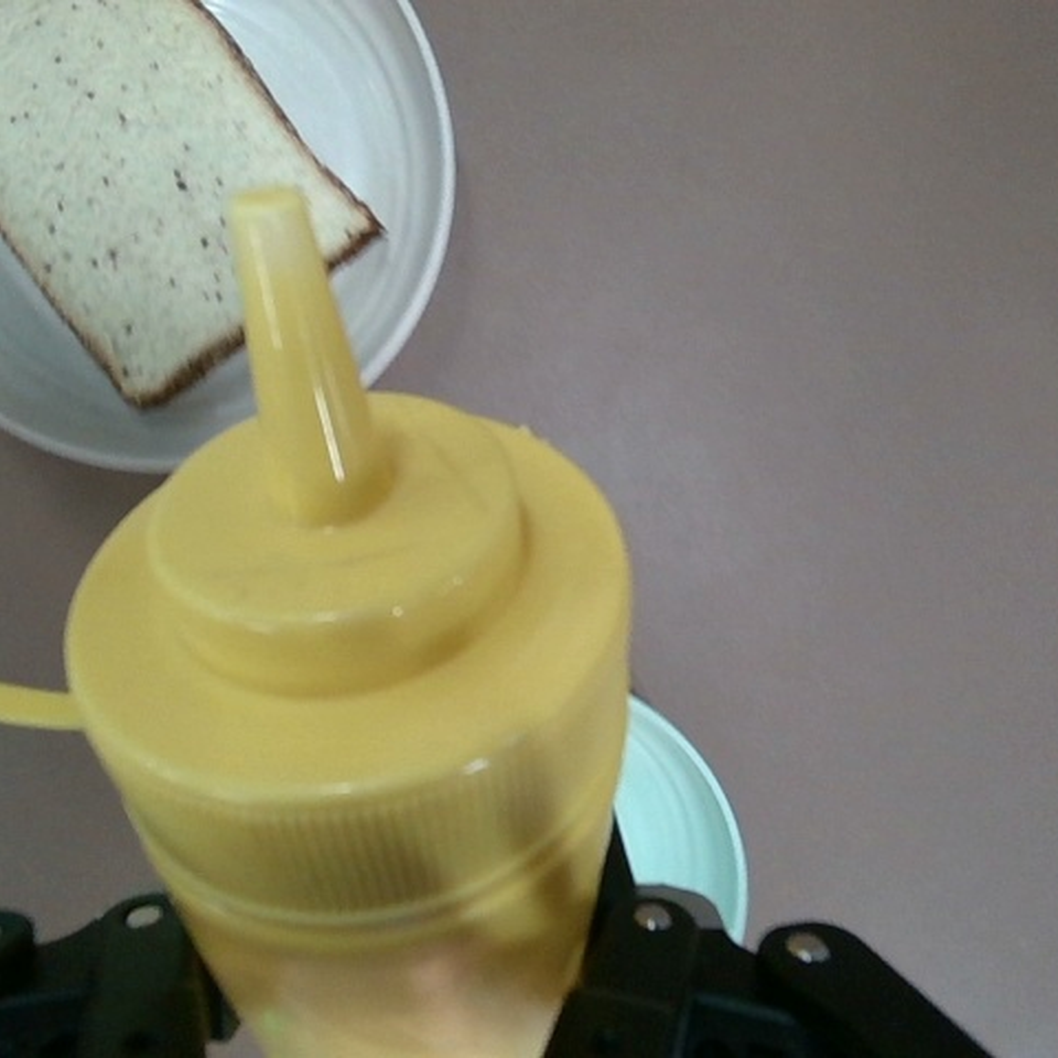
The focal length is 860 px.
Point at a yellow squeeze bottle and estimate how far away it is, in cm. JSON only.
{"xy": [347, 644], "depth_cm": 7.6}
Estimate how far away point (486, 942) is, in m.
0.094
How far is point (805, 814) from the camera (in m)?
0.355
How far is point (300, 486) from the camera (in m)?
0.083
